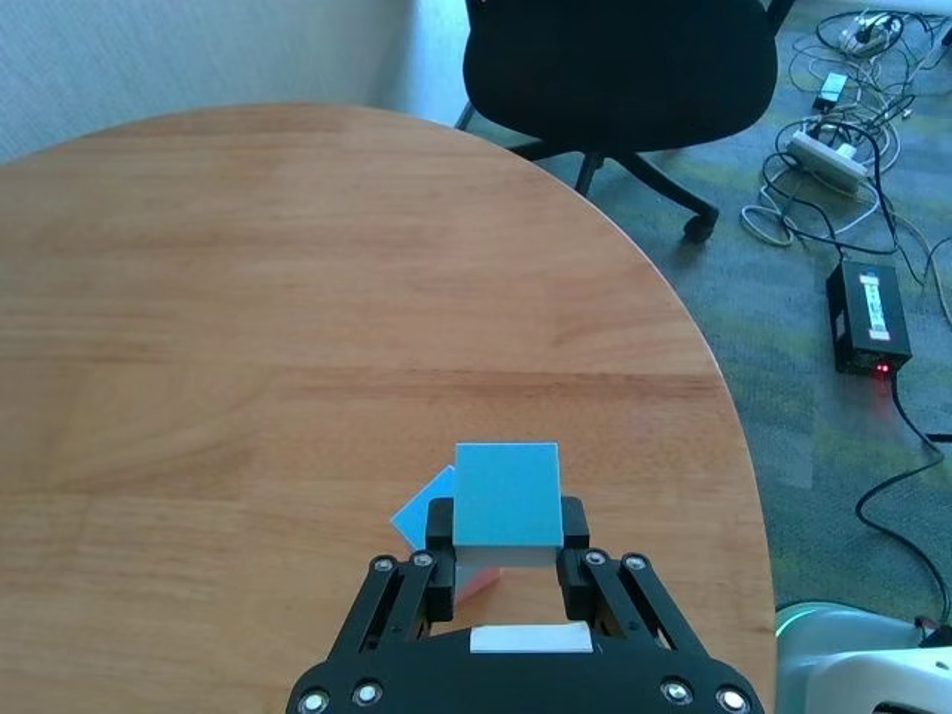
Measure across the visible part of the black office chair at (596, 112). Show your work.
Actual size ≈ 49.4 cm
Edges: (468, 105), (755, 122)
Apparent size = √((755 - 468)² + (122 - 105)²) = 288 px
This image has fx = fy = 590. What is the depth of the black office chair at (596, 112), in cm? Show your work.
Depth = focal length · actual size / apparent size = 590 · 49.4 / 288 = 101.2 cm
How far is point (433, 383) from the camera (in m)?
0.306
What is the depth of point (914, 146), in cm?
147.4
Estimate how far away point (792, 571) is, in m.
0.955
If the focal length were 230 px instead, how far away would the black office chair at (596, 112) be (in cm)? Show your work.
Depth = focal length · actual size / apparent size = 230 · 49.4 / 288 = 39.5 cm
